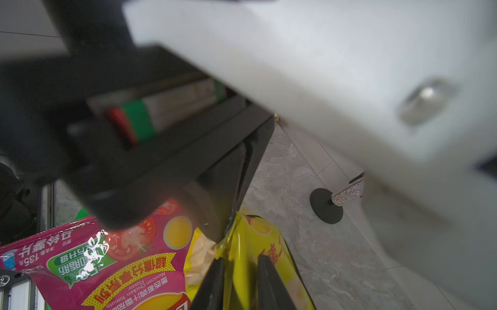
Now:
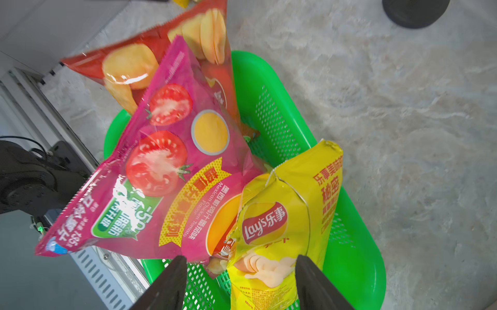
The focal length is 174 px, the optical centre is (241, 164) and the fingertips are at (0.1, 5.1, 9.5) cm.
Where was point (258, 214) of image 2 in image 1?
out of view
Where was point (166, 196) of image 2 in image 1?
[119, 261]
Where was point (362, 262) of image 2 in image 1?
out of view
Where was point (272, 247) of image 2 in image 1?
out of view
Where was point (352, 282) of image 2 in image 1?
out of view
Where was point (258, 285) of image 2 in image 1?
out of view
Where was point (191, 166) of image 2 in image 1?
[151, 248]
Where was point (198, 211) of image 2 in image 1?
[133, 288]
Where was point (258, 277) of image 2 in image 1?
out of view
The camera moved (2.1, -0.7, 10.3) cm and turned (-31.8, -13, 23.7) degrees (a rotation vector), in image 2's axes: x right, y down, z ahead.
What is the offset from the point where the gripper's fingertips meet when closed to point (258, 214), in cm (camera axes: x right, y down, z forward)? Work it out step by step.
In image 1: out of view, so can't triangulate
Depth ≈ 14.4 cm
Right of the camera ≈ 1.5 cm
Down from the camera ≈ 3.9 cm
From the fingertips = (right, down, depth) - fingertips = (1.5, 3.9, 14.4) - (0.1, 5.1, 9.5) = (1.4, -1.2, 4.9) cm
Between the fingers? no
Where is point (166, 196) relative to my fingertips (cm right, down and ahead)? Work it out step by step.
In image 1: (119, 261)
Lens distortion: small, but non-square pixels can throw off triangulation
Depth ≈ 15.9 cm
Right of the camera ≈ -6.8 cm
Down from the camera ≈ 2.7 cm
From the fingertips = (right, down, depth) - fingertips = (-6.8, 2.7, 15.9) - (0.1, 5.1, 9.5) = (-6.9, -2.4, 6.4) cm
Between the fingers? no
